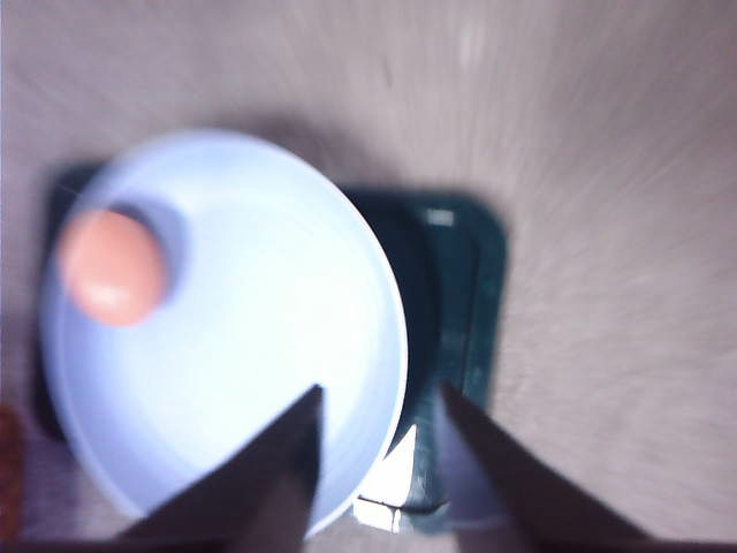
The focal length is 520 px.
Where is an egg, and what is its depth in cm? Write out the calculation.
Pixel: (111, 256)
Edge pixels: (112, 211), (112, 324)
Size in the image = 324 - 211 = 113 px
Real size ≈ 5.7 cm
Distance = focal length · real size / size in the image = 520 · 5.7 / 113 = 26.2 cm
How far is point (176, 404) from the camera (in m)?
0.29
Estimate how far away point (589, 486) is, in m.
0.24
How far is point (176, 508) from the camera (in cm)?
7.2
